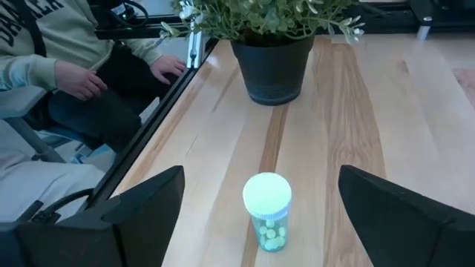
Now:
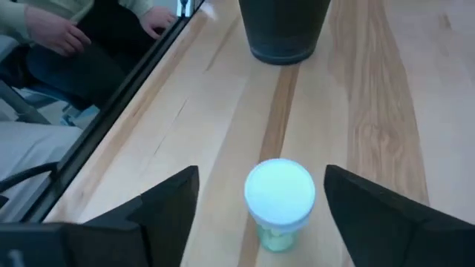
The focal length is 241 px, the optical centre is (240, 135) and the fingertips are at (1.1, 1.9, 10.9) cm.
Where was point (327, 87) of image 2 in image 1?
[310, 122]
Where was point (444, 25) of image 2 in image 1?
[403, 69]
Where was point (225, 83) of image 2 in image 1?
[228, 121]
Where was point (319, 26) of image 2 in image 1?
[302, 73]
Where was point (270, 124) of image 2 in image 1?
[265, 153]
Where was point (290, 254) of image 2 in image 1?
[284, 253]
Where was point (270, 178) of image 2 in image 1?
[261, 186]
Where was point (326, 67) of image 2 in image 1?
[310, 105]
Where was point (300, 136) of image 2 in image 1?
[290, 162]
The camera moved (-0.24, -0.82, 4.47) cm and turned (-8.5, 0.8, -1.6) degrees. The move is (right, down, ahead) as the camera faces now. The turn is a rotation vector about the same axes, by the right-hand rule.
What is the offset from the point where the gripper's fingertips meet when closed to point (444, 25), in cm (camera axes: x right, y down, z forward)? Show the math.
Match in image 1: (403, 69)
Lens distortion: small
Corrected for the turn = (403, 69) rotated by (8.5, -0.8, 1.6) degrees = (409, 34)
Parallax in x = 409 − 444 = -35 px
Pixels from centre = 409 − 240 = 169 px
Depth = (focal length × move right − pixels from centre × move ahead) / parallax = (241 × (-0.24) − 169 × 4.47) / (-35) = (-57.84 − 755.43) / (-35) = -813.27 / (-35) = 23.2 cm
Right of the camera ≈ 19.9 cm
Down from the camera ≈ -10.7 cm
From the fingertips = (right, down, depth) − fingertips = (19.9, -10.7, 23.2) − (1.1, 1.9, 10.9) = (18.8, -12.6, 12.3) cm
Is that point where the fingertips would close? no
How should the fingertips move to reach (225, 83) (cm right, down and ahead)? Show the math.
Match in image 1: (228, 121)
Lens distortion: small
Corrected for the turn = (228, 121) rotated by (8.5, -0.8, 1.6) degrees = (225, 84)
Parallax in y = 84 − 83 = 1 px, too small to triangulate
Depth ≈ 21.8 cm
Right of the camera = (x − centre x) × depth / focal length = (225 − 240) × 21.8 / 241 = -1.4 cm
Down from the camera = (y − centre y) × depth / focal length = (83 − 135) × 21.8 / 241 = -4.7 cm
From the fingertips = (right, down, depth) − fingertips = (-1.4, -4.7, 21.8) − (1.1, 1.9, 10.9) = (-2.5, -6.6, 10.9) cm
Is that point where the fingertips would close? no
